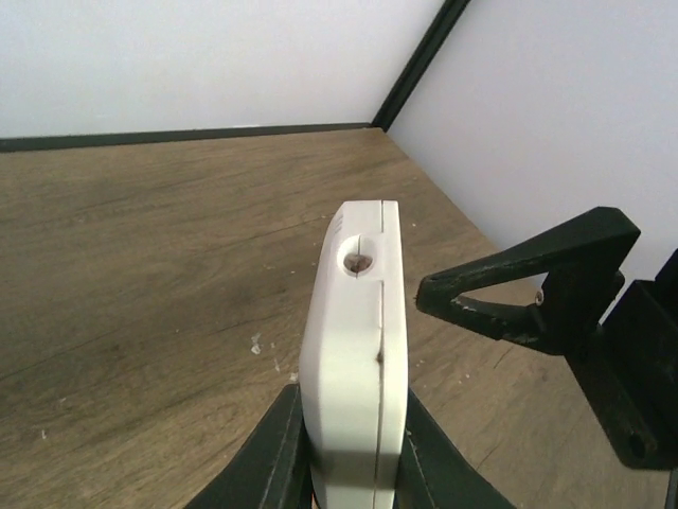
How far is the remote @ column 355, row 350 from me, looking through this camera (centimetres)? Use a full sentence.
The distance between the lens and the remote @ column 355, row 350 is 6.6 centimetres.
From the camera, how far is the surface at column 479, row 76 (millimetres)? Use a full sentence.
The range from the camera to the surface at column 479, row 76 is 724 millimetres.
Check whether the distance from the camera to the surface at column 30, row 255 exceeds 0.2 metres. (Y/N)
Y
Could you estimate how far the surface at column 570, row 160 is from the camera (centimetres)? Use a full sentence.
From the lens, the surface at column 570, row 160 is about 66.1 centimetres away.
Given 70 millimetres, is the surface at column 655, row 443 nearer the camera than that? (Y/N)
N
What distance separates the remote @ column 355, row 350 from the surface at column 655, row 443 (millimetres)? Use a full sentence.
The straight-line distance between the remote @ column 355, row 350 and the surface at column 655, row 443 is 133 millimetres.
